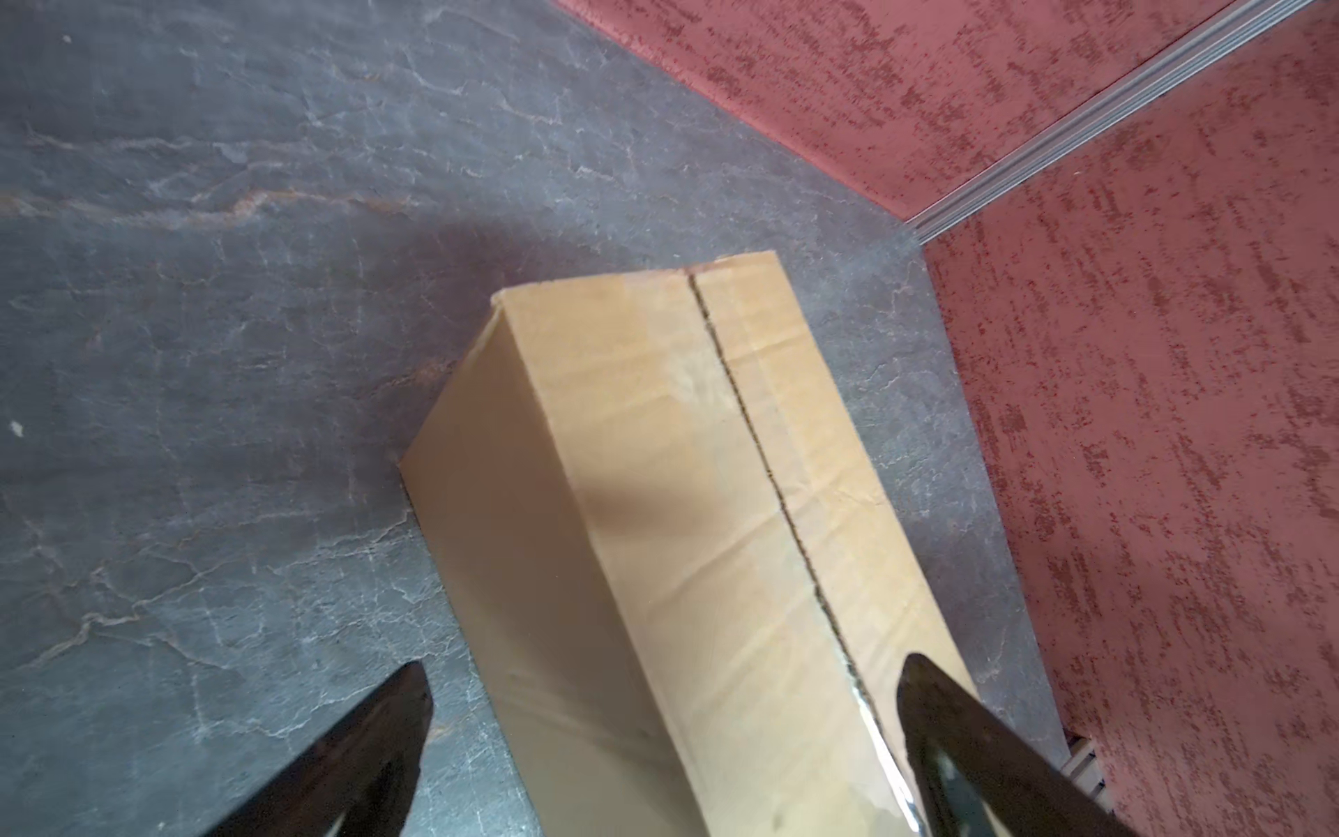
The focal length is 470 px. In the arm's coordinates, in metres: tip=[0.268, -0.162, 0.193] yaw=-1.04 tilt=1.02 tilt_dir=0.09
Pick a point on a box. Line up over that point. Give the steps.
Box: at (690, 597)
Spot straight below the gripper: (449, 662)
Error right in the picture: about 0.023 m
Error up in the picture: about 0.018 m
Picture right, in the arm's axes = (cos(yaw), sin(yaw)) = (cos(-1.04), sin(-1.04)) = (0.506, -0.862)
Picture up, in the arm's axes = (-sin(yaw), cos(yaw)) = (0.862, 0.506)
Move = error right * picture right + error up * picture up = 0.023 * (0.506, -0.862) + 0.018 * (0.862, 0.506) = (0.027, -0.011) m
Goal = tip + move = (0.268, -0.162) + (0.027, -0.011) = (0.295, -0.173) m
Distance to move = sqrt(0.027^2 + (-0.011)^2) = 0.029 m
Already lined up (within 0.02 m)? 0.029 >= 0.02, so no
